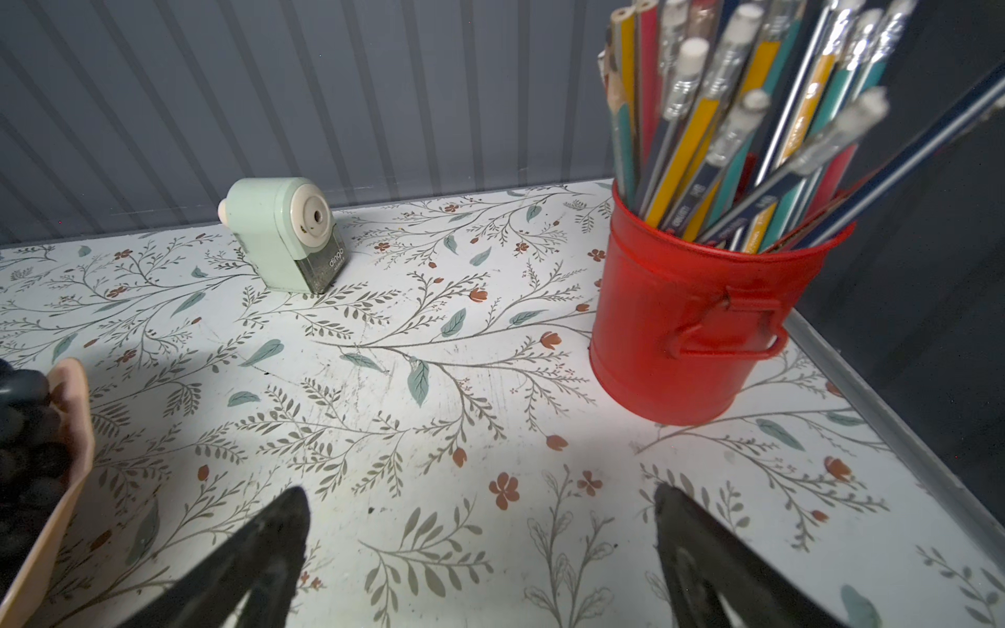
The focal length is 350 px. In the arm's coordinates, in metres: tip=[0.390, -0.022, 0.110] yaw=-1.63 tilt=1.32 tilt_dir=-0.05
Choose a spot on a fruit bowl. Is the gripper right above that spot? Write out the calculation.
Fruit bowl: at (68, 378)
Where the gripper would land: (499, 603)
Error right in the image ≈ -0.220 m
Error up in the image ≈ 0.074 m
Image right, in the arm's axes = (cos(yaw), sin(yaw)) = (cos(-1.63), sin(-1.63)) = (-0.059, -0.998)
Image up, in the arm's axes = (-sin(yaw), cos(yaw)) = (0.998, -0.059)
Move = error right × image right + error up × image up = -0.220 × (-0.059, -0.998) + 0.074 × (0.998, -0.059) = (0.087, 0.215) m
Target = tip + move = (0.390, -0.022) + (0.087, 0.215) = (0.477, 0.193) m
Length of the move = √(0.087² + 0.215²) = 0.232 m
Lined up (within 0.02 m)? 0.232 ≥ 0.02, so no
